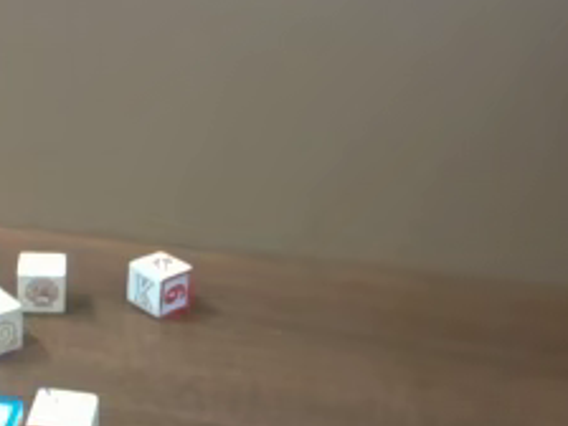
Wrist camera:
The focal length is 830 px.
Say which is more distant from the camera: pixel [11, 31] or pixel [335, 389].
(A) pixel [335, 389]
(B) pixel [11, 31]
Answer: (B) pixel [11, 31]
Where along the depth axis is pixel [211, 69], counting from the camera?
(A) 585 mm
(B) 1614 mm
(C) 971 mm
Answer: (A) 585 mm
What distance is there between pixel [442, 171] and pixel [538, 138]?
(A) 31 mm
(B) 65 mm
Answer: (B) 65 mm
